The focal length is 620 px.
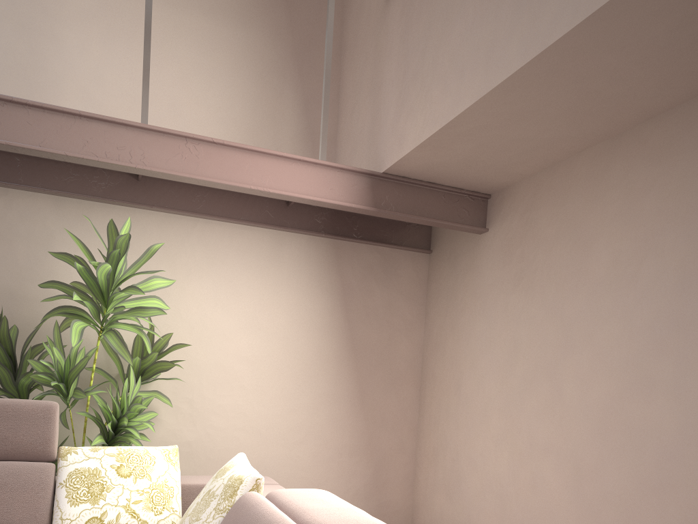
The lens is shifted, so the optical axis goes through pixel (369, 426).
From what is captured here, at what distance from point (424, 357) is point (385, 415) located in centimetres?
48

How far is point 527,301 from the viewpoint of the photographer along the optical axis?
3.20m

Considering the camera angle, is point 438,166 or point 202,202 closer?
point 438,166

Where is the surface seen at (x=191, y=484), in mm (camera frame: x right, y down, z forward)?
(-835, 269, 2888)

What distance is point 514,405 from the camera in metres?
3.27

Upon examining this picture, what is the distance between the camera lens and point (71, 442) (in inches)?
138

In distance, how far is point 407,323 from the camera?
13.9 feet

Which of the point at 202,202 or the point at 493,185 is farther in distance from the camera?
the point at 202,202

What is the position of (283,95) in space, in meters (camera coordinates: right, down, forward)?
(-0.54, -2.09, 3.88)

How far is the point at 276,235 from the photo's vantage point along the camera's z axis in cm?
384

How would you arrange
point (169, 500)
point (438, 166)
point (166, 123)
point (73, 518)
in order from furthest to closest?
point (166, 123) > point (438, 166) > point (169, 500) > point (73, 518)

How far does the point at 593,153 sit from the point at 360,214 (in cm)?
164

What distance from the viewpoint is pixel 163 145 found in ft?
9.53

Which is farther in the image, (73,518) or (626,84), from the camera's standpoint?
(73,518)

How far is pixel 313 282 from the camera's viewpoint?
3.95 meters

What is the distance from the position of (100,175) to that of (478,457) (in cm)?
265

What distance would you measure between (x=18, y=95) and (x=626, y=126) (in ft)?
10.3

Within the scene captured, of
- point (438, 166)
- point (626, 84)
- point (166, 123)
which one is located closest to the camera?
point (626, 84)

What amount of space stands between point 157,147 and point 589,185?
2005 mm

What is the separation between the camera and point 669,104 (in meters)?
2.36

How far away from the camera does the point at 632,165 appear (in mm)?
2565

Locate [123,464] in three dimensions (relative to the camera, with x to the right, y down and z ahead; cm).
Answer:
(-106, 16, 265)

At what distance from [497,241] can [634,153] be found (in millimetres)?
992
